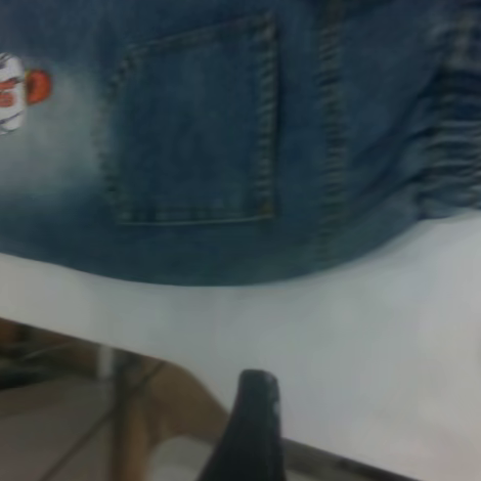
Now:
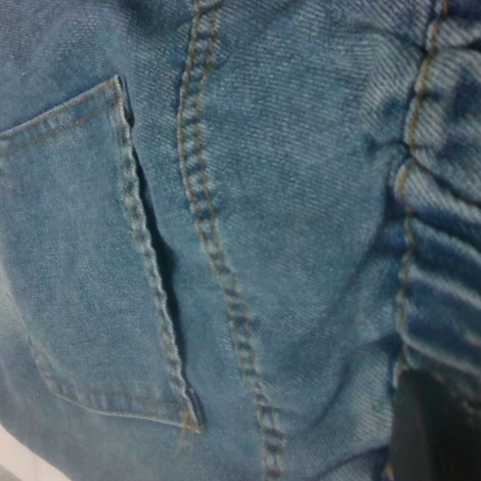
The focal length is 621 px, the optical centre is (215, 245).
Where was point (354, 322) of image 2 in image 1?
[402, 123]
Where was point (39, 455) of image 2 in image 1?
[82, 280]
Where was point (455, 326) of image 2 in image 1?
[456, 115]
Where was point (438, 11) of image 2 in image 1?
out of view
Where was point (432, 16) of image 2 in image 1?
out of view
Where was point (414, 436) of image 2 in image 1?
on the gripper
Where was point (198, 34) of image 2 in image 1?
out of view
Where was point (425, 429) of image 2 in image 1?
on the gripper
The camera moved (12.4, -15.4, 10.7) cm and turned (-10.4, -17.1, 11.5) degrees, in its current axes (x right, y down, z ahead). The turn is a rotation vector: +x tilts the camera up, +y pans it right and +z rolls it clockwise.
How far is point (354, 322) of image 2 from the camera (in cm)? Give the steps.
In image 1: (402, 123)
Lens distortion: small
Corrected for the turn = (402, 123) rotated by (10.4, 17.1, -11.5) degrees = (603, -94)
Parallax in y = -94 - 322 = -416 px
Pixels from centre = -94 - 245 = -339 px
Depth = (focal length · move down - pixels from centre · move ahead) / parallax = (621 · (-15.4) - (-339) · 10.7) / (-416) = (-9563.4 - (-3627.3)) / (-416) = -5936.1 / (-416) = 14.3 cm
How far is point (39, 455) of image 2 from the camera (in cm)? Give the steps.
In image 1: (82, 280)
Lens distortion: small
Corrected for the turn = (82, 280) rotated by (10.4, 17.1, -11.5) degrees = (267, 174)
Parallax in y = 174 - 455 = -281 px
Pixels from centre = 174 - 245 = -71 px
Depth = (focal length · move down - pixels from centre · move ahead) / parallax = (621 · (-15.4) - (-71) · 10.7) / (-281) = (-9563.4 - (-759.7)) / (-281) = -8803.7 / (-281) = 31.3 cm
